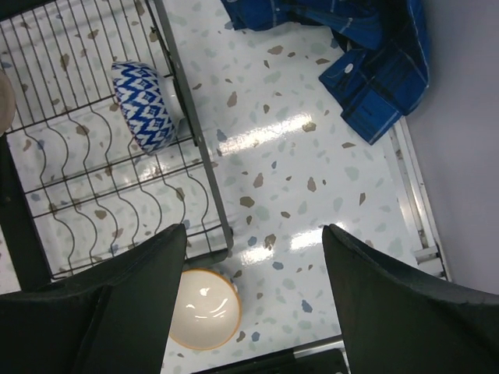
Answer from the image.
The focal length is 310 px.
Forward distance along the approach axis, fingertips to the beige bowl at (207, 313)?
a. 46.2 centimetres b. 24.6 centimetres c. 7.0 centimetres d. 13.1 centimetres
c
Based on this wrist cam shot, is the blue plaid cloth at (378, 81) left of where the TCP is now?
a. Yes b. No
b
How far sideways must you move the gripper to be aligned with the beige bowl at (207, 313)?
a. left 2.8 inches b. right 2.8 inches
a
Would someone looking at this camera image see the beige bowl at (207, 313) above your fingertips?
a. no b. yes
a
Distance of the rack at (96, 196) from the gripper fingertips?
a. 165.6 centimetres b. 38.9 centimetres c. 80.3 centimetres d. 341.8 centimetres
b
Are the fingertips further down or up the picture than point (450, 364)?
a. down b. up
b
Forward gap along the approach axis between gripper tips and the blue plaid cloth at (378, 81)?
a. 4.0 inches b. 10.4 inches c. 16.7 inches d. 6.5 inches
b
